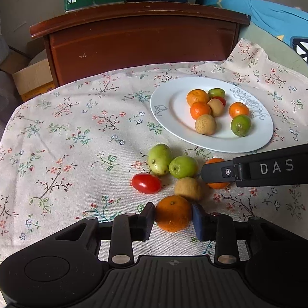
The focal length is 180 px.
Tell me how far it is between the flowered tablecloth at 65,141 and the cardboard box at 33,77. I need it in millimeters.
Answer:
Just about 309 millimeters.
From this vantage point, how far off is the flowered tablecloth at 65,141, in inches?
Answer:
Roughly 8.9 inches.
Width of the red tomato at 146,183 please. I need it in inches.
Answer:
Approximately 0.8 inches.
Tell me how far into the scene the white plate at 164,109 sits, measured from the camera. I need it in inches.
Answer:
Depth: 10.3 inches.
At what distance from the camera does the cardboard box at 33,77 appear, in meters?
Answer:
It's about 0.332 meters away.
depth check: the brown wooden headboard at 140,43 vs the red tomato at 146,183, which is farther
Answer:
Farther: the brown wooden headboard
